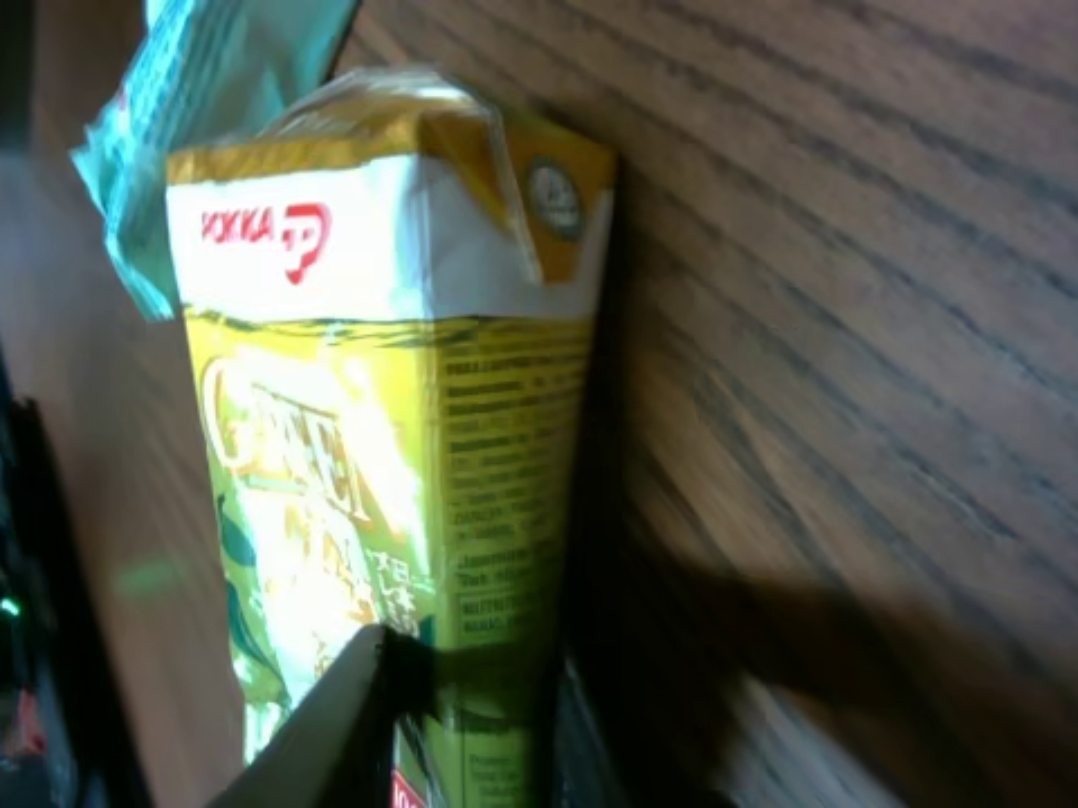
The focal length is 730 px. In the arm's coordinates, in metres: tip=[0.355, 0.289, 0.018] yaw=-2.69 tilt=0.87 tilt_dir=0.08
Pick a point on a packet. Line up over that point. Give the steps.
Packet: at (391, 232)
Going straight down, the gripper lands at: (470, 668)
Offset right in the picture ≈ 0.003 m
Offset up in the picture ≈ 0.054 m
Picture right, in the arm's axes = (cos(yaw), sin(yaw)) = (cos(-2.69), sin(-2.69)) = (-0.900, -0.436)
Picture up, in the arm's axes = (-sin(yaw), cos(yaw)) = (0.436, -0.900)
Move = offset right × picture right + offset up × picture up = 0.003 × (-0.900, -0.436) + 0.054 × (0.436, -0.900) = (0.021, -0.050) m
Goal = tip + move = (0.355, 0.289) + (0.021, -0.050) = (0.376, 0.239) m
Length of the move = √(0.021² + (-0.050)²) = 0.054 m
Lined up to begin with (within 0.02 m)? 0.054 ≥ 0.02, so no
